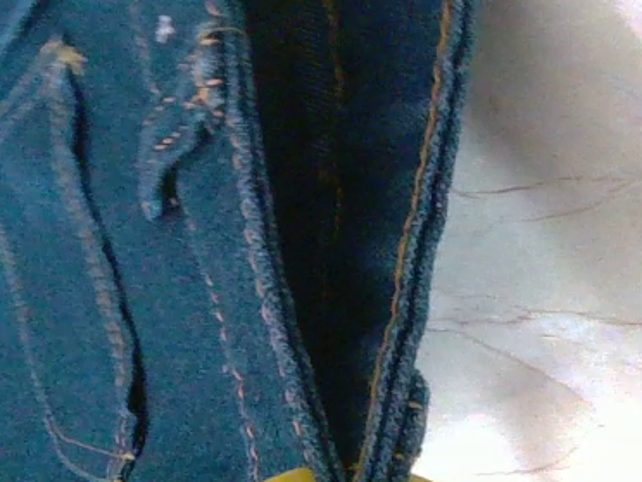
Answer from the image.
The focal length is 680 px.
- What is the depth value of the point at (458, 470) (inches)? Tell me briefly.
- 6.0in, roughly.
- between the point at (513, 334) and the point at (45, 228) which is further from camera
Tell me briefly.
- The point at (45, 228) is deeper.
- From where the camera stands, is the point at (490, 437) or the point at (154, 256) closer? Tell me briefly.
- the point at (490, 437)
